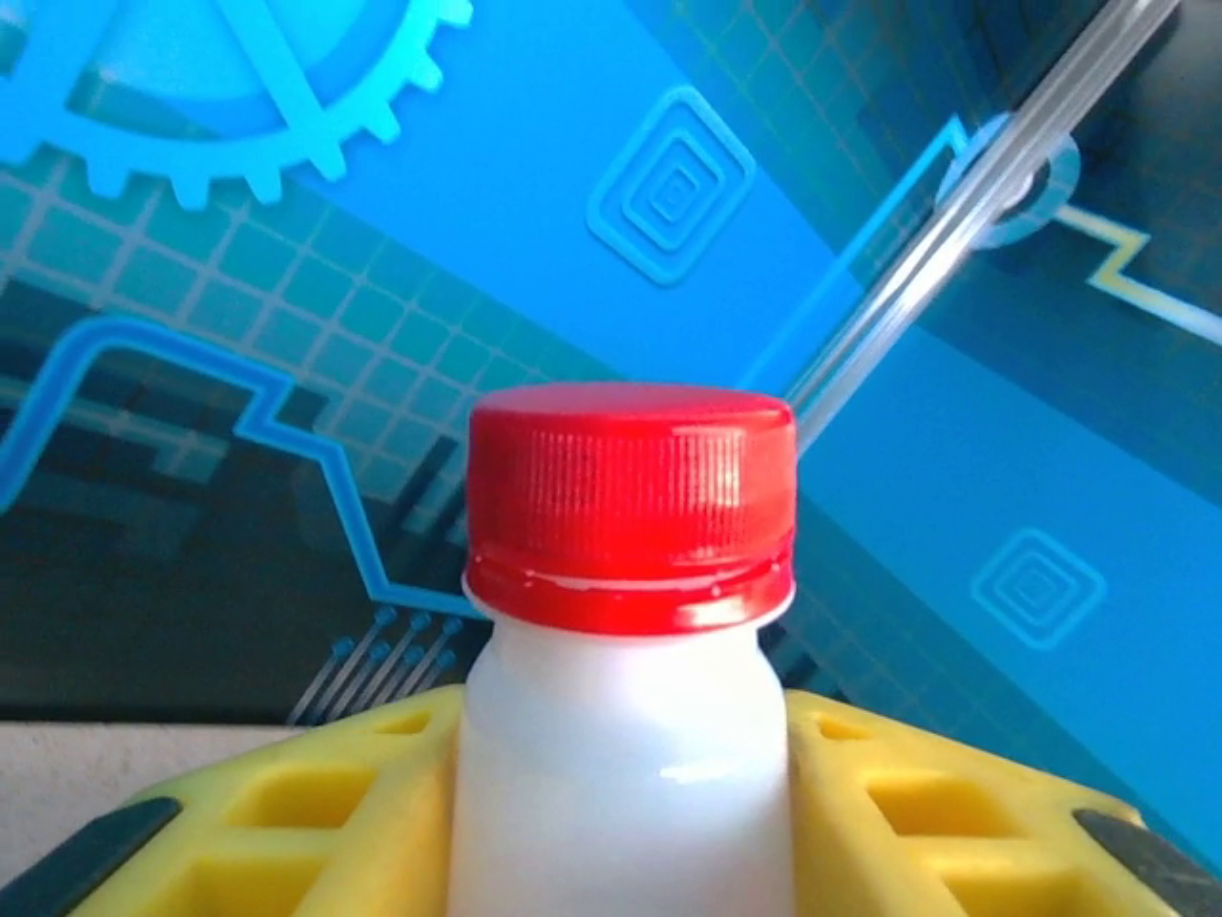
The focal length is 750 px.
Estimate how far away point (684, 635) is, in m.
0.07
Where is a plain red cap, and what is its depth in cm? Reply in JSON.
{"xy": [631, 505], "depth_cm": 6.6}
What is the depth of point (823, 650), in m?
0.67
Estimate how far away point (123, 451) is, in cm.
43.0
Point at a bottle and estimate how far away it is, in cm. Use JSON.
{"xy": [621, 778], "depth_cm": 6.8}
